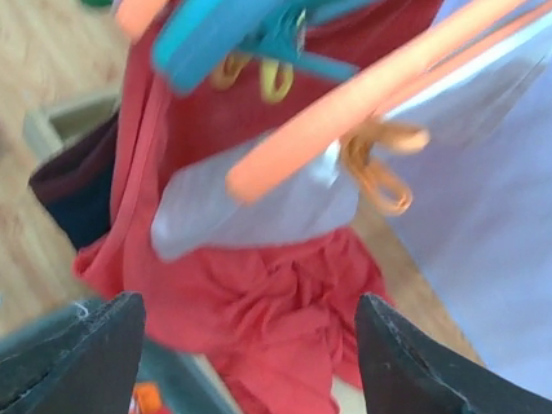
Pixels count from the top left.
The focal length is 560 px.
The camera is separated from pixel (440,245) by 731mm.
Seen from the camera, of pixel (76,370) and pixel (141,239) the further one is pixel (141,239).
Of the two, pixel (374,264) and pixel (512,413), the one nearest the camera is pixel (512,413).
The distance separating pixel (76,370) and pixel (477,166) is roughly 617mm.
